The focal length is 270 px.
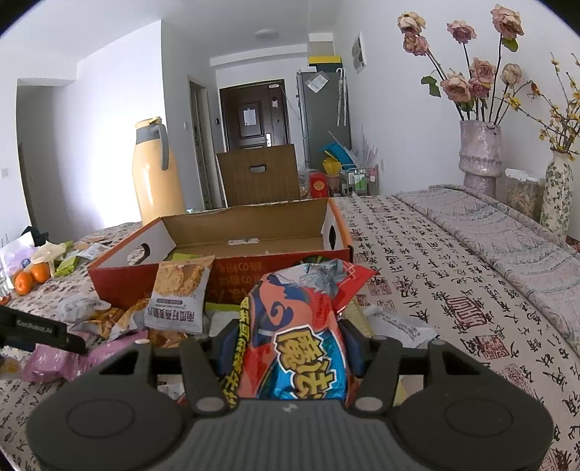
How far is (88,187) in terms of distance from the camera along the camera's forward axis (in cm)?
261.0

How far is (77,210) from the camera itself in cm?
273.3

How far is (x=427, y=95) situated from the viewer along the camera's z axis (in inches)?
37.60

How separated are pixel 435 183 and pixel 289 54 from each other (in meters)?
4.061

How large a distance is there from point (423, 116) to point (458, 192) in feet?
2.268

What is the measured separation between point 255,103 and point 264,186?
3864 millimetres

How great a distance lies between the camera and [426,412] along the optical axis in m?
0.048

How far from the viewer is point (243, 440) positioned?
0.144 feet

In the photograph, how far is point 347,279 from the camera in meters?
0.152

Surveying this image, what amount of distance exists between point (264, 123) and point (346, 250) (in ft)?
15.885

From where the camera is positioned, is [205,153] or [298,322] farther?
[205,153]

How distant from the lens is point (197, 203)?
10.907 feet

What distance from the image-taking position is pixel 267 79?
3955mm

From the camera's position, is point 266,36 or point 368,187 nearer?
point 368,187

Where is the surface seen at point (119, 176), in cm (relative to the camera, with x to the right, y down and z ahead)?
(-200.0, -99.9, 257.3)

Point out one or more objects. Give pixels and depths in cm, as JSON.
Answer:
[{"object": "box", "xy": [253, 267], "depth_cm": 25.7}]

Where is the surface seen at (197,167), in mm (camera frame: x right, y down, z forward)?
(-1271, -1277, 3361)

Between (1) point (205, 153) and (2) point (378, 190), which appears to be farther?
(1) point (205, 153)
